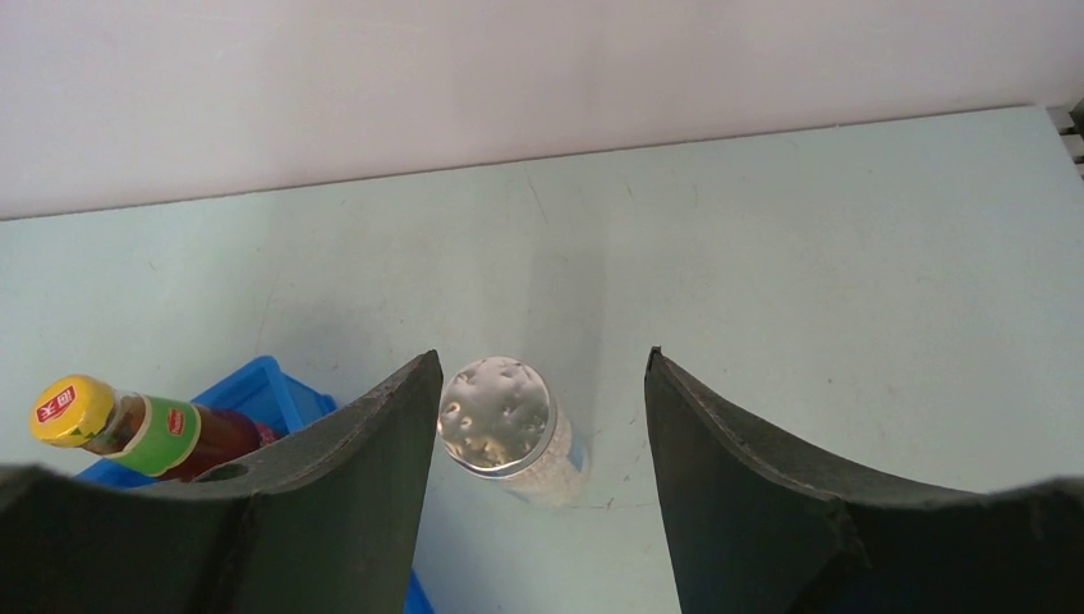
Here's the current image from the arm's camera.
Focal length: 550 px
the yellow cap at (73,406) grasp width - 3.3 centimetres
the yellow cap at (73,406) compared to the blue tray at (261,393), nearer - the yellow cap
the yellow cap at (73,406) to the blue tray at (261,393) dist - 13.7 centimetres
